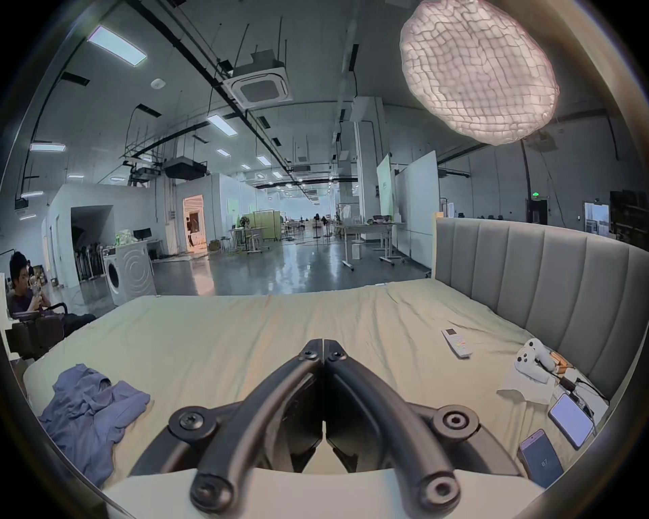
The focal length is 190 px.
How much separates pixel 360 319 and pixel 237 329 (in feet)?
1.491

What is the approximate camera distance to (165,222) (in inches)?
214.17

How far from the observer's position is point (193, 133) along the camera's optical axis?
4.724m

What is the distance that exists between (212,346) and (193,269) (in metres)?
4.486

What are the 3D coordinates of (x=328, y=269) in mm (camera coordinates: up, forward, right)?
(-168, 3352, 56)

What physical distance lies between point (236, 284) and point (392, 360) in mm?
2856

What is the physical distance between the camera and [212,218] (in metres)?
6.249

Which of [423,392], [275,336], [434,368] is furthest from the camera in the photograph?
[275,336]

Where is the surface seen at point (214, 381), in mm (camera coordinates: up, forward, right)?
(-310, 371, -280)

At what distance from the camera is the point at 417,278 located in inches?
97.36

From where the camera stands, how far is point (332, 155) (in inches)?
281.26

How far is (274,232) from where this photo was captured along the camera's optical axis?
6.701 m

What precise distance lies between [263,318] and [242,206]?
24.213ft

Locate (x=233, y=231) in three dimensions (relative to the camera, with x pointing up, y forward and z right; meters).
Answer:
(0.979, 6.216, -3.223)

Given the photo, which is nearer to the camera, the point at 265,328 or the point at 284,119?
the point at 265,328

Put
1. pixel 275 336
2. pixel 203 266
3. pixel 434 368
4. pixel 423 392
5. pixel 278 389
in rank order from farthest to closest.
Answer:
1. pixel 203 266
2. pixel 275 336
3. pixel 434 368
4. pixel 423 392
5. pixel 278 389

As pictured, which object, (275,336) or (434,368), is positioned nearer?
(434,368)

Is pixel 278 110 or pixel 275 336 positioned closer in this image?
pixel 275 336

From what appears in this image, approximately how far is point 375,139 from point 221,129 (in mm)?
4534

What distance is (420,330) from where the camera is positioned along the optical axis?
55.3cm

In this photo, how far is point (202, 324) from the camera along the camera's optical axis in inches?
25.58

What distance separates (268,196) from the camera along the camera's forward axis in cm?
701.3

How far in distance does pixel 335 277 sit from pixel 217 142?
6817mm
